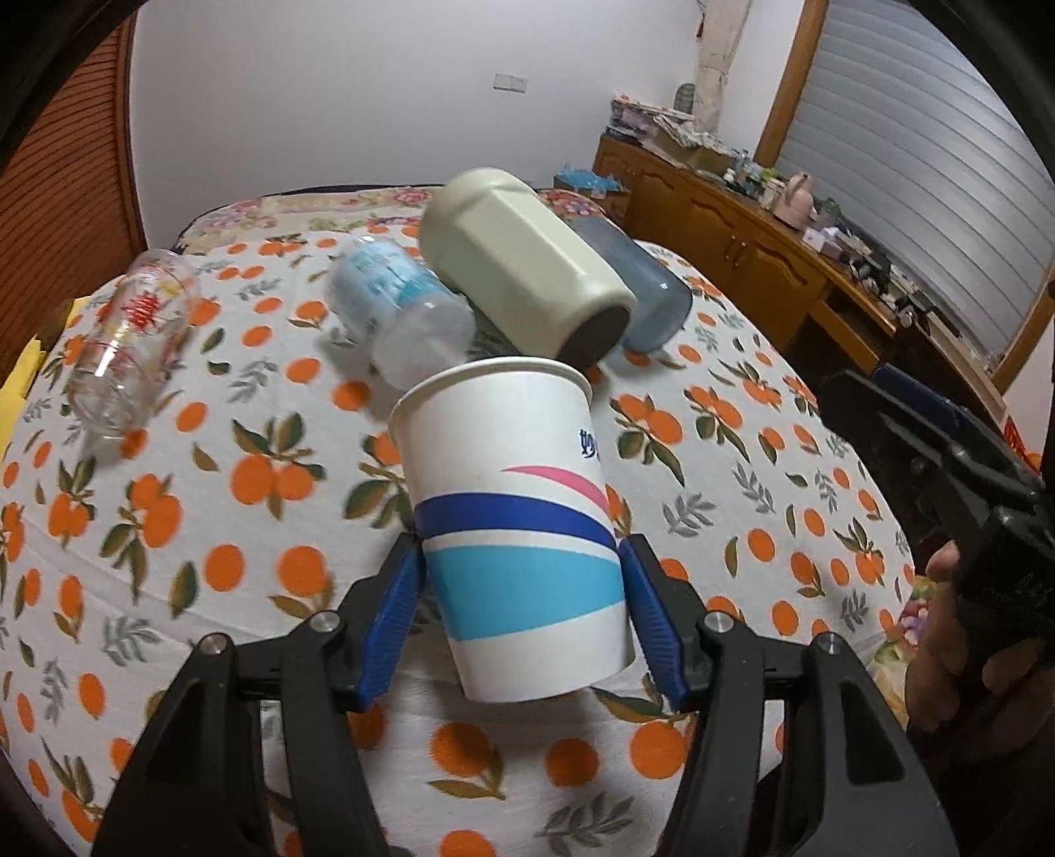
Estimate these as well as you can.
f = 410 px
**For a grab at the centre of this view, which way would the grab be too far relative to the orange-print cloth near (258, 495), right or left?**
Right

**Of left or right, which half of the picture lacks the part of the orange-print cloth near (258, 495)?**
Right

